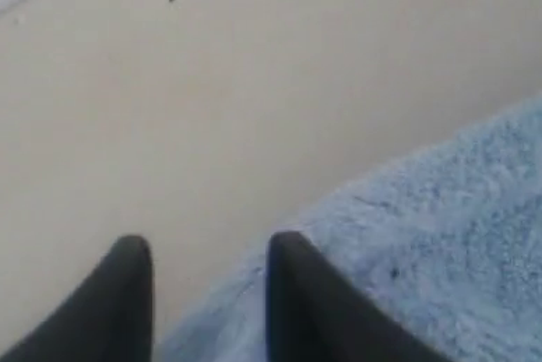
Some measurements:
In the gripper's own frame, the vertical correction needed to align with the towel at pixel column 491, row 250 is 53 mm down.
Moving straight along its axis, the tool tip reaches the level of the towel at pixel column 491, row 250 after 114 mm.
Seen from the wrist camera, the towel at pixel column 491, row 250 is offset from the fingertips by 99 mm right.
